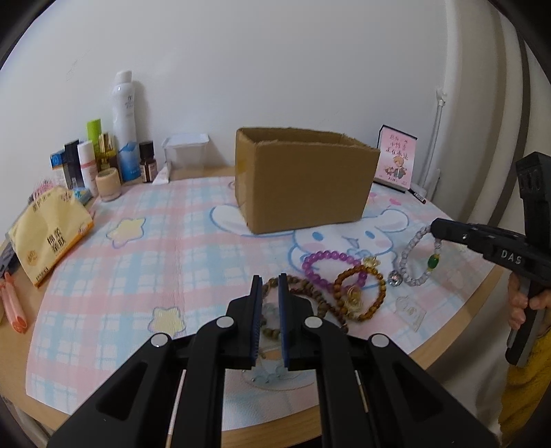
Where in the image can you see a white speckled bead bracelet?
(415,257)

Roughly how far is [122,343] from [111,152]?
0.366 metres

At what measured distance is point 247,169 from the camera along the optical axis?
9.17 inches

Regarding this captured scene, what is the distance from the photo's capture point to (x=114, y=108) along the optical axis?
27.4cm

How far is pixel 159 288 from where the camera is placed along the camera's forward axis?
0.179 m

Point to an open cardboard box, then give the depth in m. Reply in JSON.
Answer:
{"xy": [303, 179], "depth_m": 0.234}

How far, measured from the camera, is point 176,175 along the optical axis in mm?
399

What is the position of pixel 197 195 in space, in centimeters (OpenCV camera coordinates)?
(-12.2, -5.9, 33.2)

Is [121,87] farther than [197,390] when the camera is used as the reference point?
Yes

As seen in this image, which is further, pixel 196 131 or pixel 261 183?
pixel 196 131

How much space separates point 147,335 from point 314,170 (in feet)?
0.775

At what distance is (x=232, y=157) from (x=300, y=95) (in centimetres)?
22.4

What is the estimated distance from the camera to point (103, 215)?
25.9 cm

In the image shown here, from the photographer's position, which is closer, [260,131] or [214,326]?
[214,326]

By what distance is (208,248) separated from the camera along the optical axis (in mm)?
234

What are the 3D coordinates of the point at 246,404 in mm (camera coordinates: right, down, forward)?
(-18, 120, 109)

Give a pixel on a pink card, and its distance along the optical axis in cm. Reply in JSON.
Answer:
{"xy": [396, 162], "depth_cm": 44.8}

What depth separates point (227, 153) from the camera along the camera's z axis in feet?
1.528

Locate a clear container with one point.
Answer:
[186, 152]

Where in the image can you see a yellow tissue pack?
(48, 231)

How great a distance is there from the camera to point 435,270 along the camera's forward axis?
0.245 meters

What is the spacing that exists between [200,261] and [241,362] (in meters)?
0.166
